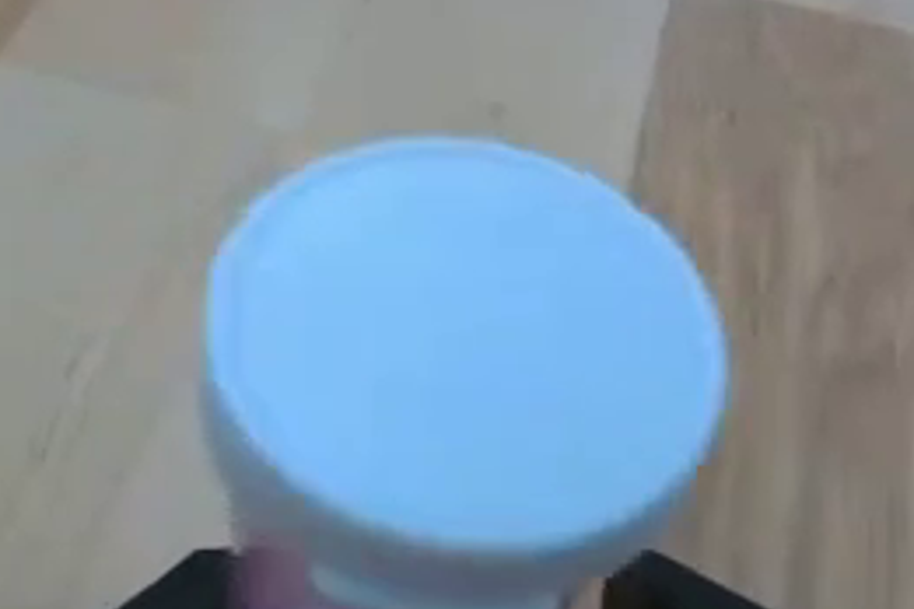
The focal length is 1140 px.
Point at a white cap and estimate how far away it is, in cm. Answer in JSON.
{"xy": [464, 341], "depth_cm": 5.7}
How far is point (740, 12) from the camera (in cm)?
17.3
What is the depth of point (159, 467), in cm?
12.2
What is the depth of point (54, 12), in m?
0.163
